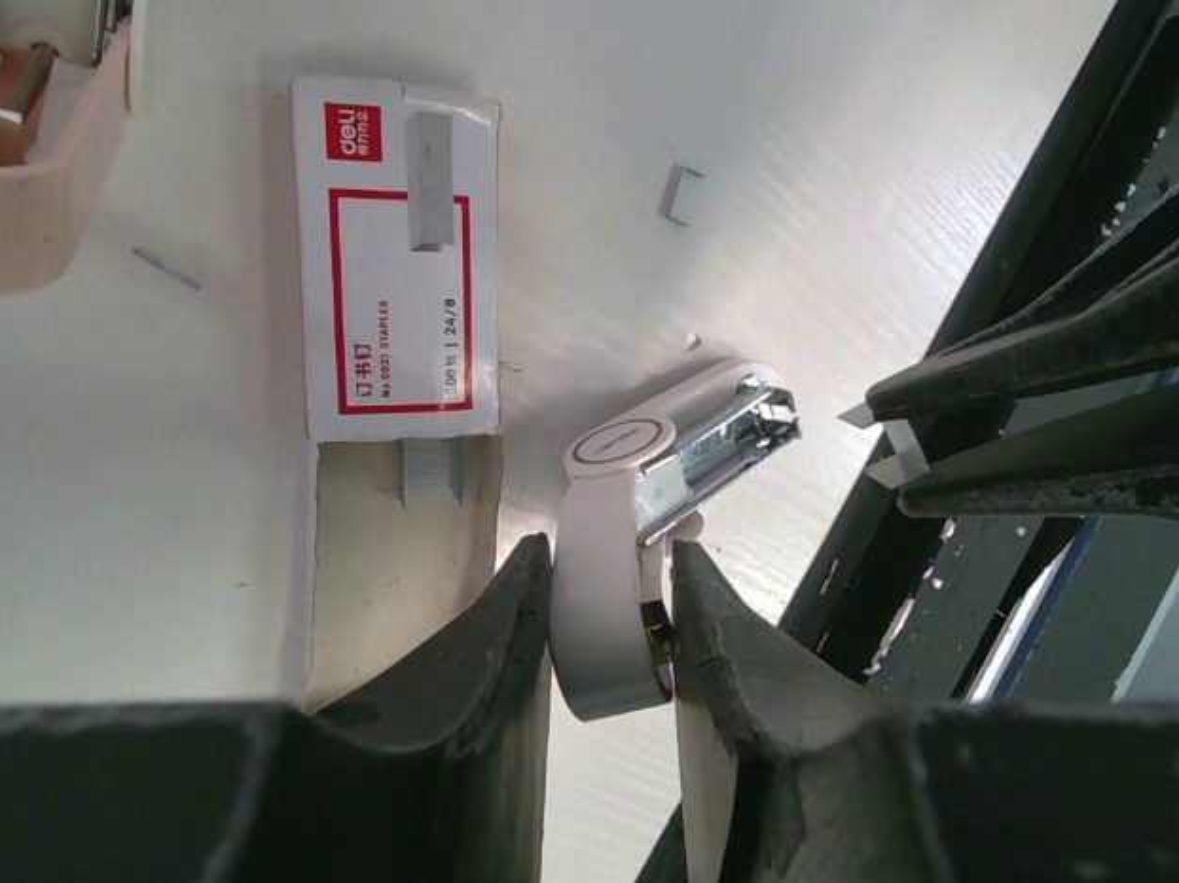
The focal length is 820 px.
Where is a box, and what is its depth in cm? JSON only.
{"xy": [393, 141], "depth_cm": 15.3}
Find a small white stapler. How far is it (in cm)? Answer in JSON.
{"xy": [651, 465], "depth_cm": 16.7}
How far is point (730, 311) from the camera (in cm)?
21.0
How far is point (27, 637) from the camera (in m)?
0.156
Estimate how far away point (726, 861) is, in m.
0.075
